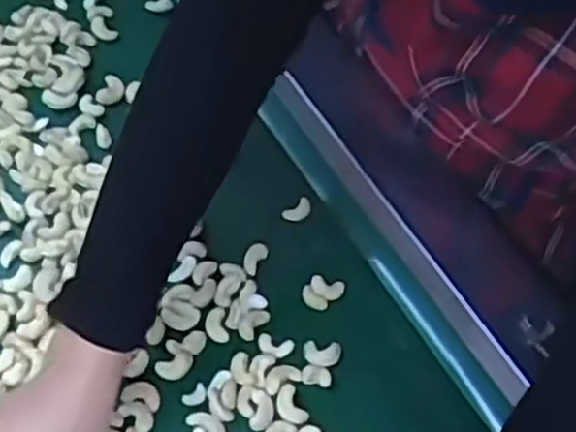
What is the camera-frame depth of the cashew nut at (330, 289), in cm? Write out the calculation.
Edges: (310, 282), (344, 292)
Real span across the line of sight ≈ 2.6 cm
Span in the image = √((344 − 310)² + (292 − 282)²) = 35 px
Focal length ≈ 750 px
Distance from the camera = focal length × real span ÷ span in the image = 750 × 2.6 ÷ 35 = 55.7 cm
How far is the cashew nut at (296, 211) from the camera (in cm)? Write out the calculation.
Edges: (284, 219), (309, 200)
Real span across the line of sight ≈ 2.5 cm
Span in the image = √((309 − 284)² + (219 − 200)²) = 31 px
Distance from the camera = focal length × real span ÷ span in the image = 750 × 2.5 ÷ 31 = 60.5 cm
